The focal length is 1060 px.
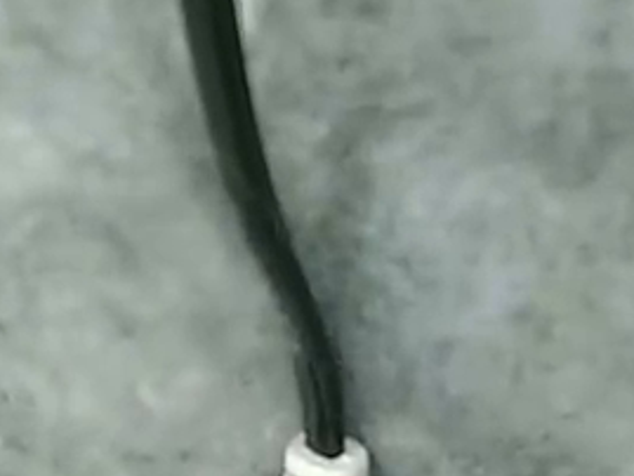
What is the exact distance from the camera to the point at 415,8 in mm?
80

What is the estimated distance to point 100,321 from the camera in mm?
112

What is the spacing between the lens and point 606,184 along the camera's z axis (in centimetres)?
7.9

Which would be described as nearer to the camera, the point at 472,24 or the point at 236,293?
the point at 472,24

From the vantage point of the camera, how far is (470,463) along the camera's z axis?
98mm

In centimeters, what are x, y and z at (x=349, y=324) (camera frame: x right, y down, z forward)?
(0.3, 0.8, 9.7)

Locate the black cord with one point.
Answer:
(227, 116)

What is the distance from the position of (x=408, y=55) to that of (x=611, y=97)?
16 millimetres

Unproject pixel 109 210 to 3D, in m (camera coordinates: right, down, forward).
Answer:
(-0.020, -0.002, 0.104)

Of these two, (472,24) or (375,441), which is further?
(375,441)

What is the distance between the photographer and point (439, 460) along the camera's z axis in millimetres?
100

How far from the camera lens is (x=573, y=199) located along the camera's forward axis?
0.08 m

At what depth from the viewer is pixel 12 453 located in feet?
0.43

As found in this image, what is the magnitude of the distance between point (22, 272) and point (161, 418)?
21 millimetres

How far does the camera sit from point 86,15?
94 mm
